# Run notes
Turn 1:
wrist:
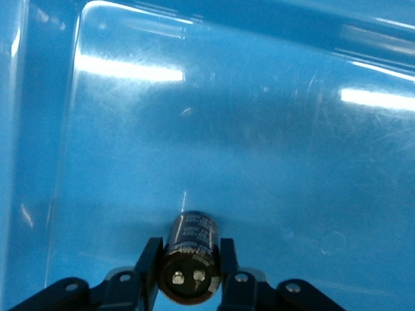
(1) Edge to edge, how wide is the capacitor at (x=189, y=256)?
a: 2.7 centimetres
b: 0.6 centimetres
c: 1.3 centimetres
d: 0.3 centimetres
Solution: a: 2.7 centimetres
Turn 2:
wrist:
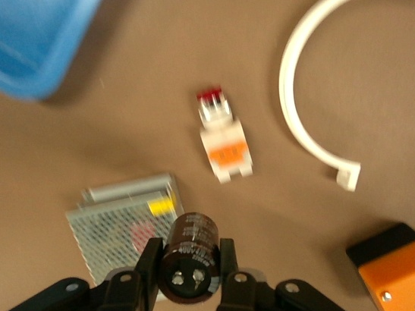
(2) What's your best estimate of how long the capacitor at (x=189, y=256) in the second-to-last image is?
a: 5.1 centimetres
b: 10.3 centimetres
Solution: a: 5.1 centimetres
